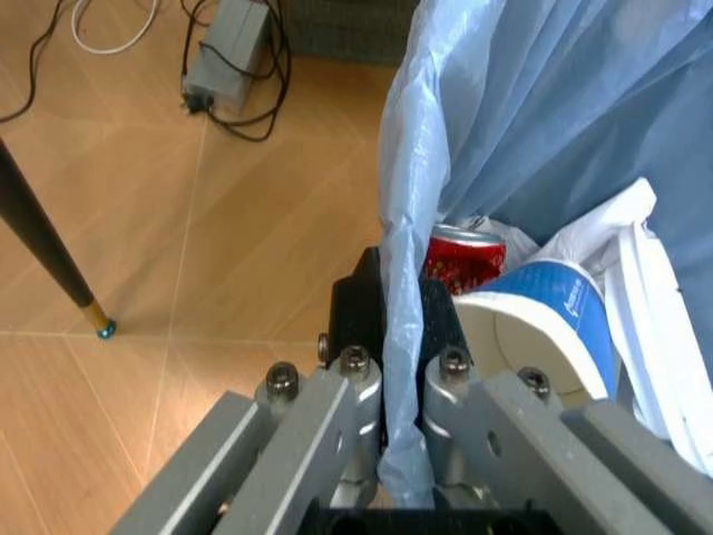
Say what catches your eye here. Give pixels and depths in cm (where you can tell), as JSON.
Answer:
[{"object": "blue liner", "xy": [403, 302]}, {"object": "red can", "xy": [461, 256], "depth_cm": 19.8}]

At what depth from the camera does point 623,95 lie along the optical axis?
0.533 ft

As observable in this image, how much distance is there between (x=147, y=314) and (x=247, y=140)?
0.372 m

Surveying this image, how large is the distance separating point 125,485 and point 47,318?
0.986 ft

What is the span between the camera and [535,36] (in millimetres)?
147

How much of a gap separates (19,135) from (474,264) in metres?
1.071

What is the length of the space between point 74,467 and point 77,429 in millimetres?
48

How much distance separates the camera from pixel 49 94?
2.837ft

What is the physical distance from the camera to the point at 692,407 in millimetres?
134

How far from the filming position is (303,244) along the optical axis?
2.635 feet

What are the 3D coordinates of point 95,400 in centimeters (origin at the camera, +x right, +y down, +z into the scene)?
(-48.6, 18.5, 66.2)

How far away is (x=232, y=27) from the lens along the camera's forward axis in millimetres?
916

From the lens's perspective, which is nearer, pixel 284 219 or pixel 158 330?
pixel 158 330

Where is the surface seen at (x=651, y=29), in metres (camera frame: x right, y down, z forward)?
(0.122, -0.074, 0.151)

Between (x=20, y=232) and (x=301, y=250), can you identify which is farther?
(x=301, y=250)

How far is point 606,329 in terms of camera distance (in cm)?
14.2

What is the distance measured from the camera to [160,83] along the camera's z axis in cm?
90.4
